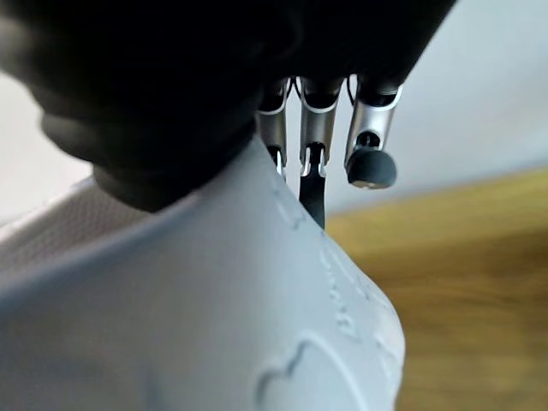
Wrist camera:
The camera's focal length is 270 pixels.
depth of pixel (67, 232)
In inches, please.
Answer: 1.7 in.
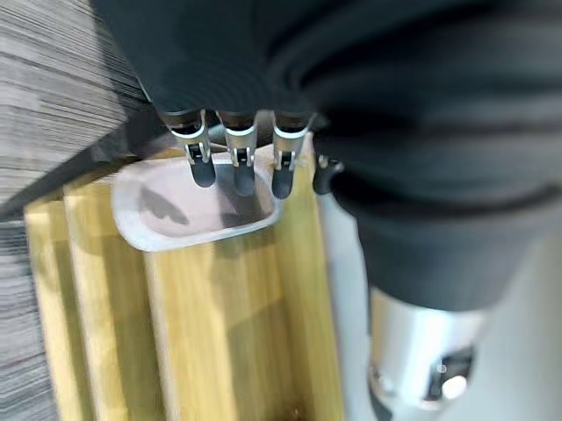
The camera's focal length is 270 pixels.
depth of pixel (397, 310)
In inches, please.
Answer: 3.4 in.
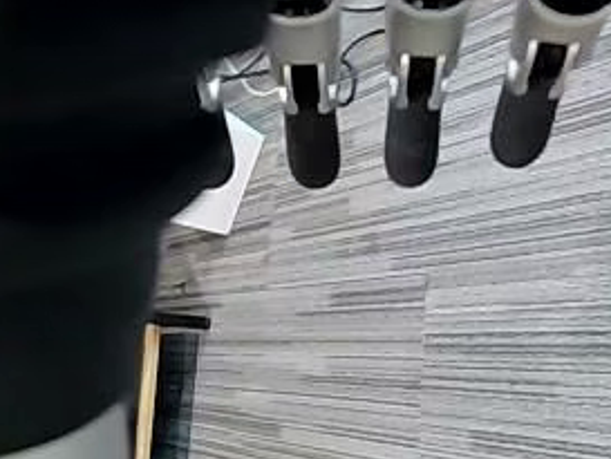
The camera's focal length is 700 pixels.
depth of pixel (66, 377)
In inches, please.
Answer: 2.5 in.
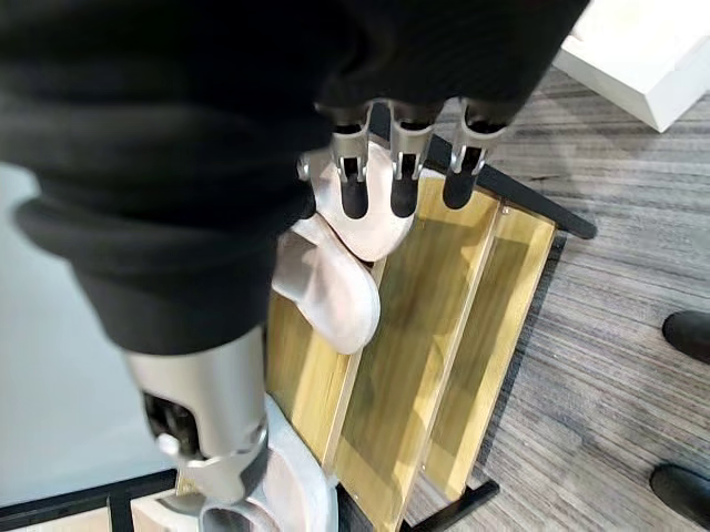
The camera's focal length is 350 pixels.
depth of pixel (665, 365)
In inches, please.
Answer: 19.5 in.
